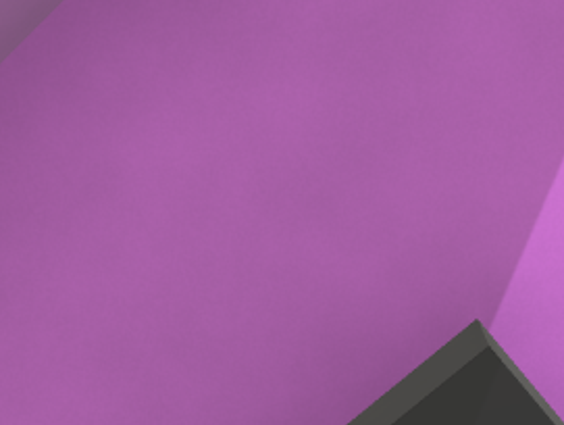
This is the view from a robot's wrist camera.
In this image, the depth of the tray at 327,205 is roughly 9.5 inches.
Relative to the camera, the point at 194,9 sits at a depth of 9.4 inches.
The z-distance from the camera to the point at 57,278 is 9.7 inches.
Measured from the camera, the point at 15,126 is 9.6 inches away.
